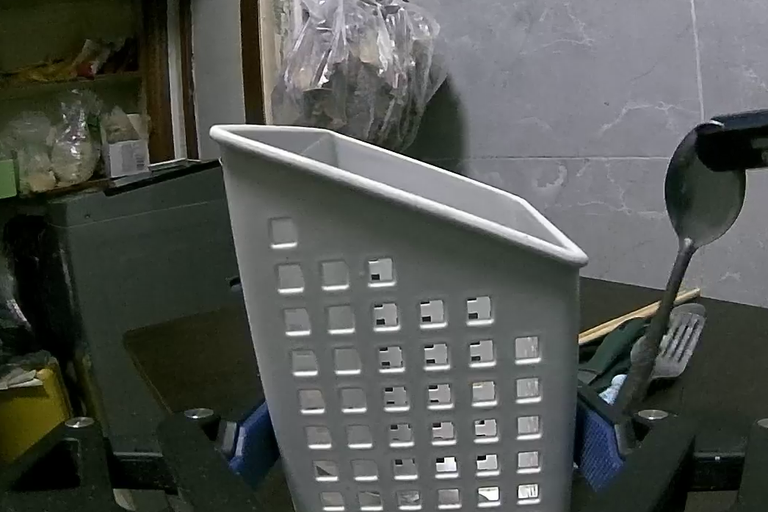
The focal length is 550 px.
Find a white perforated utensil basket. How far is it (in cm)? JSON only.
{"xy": [421, 340], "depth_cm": 10.6}
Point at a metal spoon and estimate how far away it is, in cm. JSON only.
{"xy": [704, 208], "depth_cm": 22.1}
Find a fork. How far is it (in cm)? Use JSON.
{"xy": [678, 344], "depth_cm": 38.5}
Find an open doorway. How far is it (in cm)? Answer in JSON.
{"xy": [54, 83], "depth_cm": 153.3}
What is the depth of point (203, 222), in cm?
116.3
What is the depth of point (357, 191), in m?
0.099
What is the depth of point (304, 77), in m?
0.601
